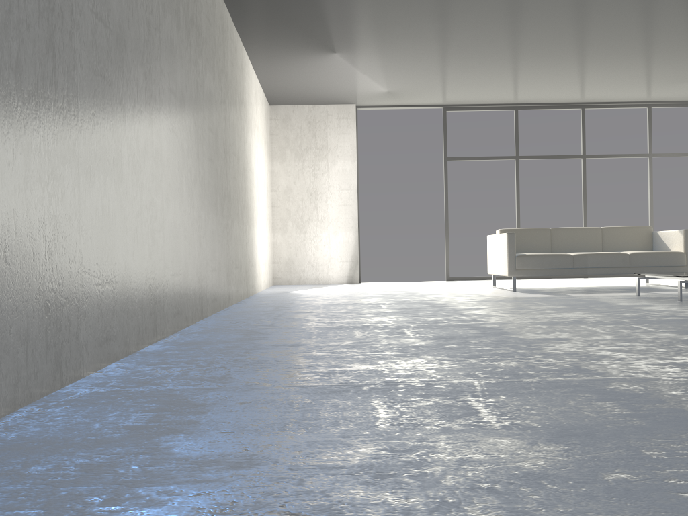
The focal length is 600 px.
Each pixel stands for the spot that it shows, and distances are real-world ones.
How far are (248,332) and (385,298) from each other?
2.38 m

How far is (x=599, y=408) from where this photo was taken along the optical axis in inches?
59.3

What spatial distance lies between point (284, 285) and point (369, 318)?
4.64 m

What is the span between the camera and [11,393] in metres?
1.58

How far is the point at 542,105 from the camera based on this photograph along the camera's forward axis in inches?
335

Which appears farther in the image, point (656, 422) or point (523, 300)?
point (523, 300)

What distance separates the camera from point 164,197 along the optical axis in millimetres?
3057

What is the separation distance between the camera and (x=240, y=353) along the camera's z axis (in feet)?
8.18

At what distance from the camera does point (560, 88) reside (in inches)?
303

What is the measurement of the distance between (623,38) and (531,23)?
45.0 inches

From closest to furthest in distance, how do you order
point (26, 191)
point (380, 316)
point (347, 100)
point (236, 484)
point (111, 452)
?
point (236, 484)
point (111, 452)
point (26, 191)
point (380, 316)
point (347, 100)

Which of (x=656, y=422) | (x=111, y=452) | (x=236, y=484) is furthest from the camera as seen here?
(x=656, y=422)

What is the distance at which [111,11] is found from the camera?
2.36 metres

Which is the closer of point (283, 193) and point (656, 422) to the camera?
point (656, 422)

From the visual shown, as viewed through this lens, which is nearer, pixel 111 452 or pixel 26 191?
pixel 111 452

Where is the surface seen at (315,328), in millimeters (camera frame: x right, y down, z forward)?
(-158, 388, 3295)

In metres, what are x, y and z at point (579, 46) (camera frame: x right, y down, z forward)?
(2.43, -2.18, 6.14)

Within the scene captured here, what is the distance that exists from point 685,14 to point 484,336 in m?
4.30

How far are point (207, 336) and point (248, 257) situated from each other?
2973mm

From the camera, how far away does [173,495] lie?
3.31ft

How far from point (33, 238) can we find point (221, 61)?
3.35 m

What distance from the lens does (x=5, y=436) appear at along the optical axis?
4.49 ft

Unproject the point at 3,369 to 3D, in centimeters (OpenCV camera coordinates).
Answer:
(-88, 29, 155)
